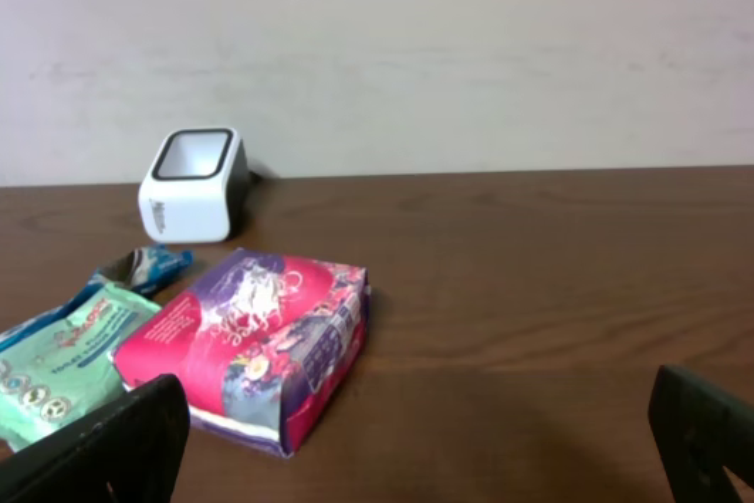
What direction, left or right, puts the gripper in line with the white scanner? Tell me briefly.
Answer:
Hmm, left.
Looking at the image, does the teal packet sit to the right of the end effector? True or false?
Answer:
False.
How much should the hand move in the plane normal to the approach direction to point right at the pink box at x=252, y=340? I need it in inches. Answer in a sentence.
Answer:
Go 3.7 in left and 3.7 in down.
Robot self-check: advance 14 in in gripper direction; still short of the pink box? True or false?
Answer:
False.
